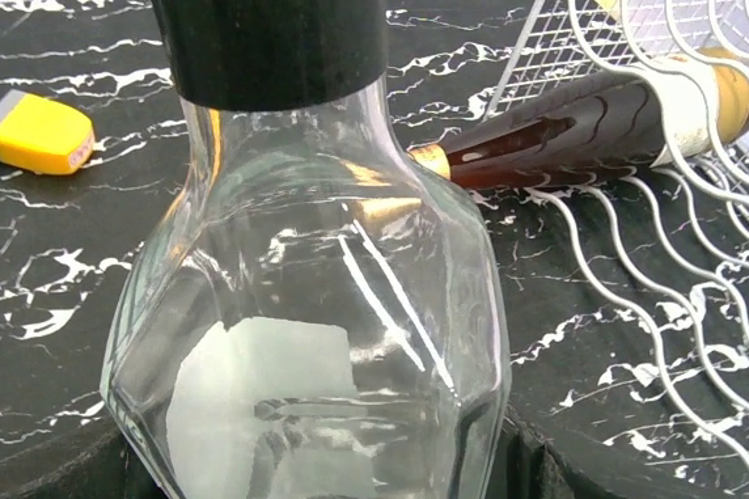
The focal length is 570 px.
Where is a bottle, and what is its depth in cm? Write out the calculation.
Location: (582, 134)
Edge pixels: (570, 82), (599, 181)
Size in the image = sqrt((599 - 570)^2 + (181 - 82)^2) = 103 px
True size: about 6.9 cm
Depth = focal length * true size / size in the image = 570 * 6.9 / 103 = 38.2 cm
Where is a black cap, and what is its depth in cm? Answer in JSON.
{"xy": [265, 55], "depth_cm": 7.2}
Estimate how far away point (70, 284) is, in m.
0.302
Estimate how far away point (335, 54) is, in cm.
7.4
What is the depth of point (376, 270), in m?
0.083
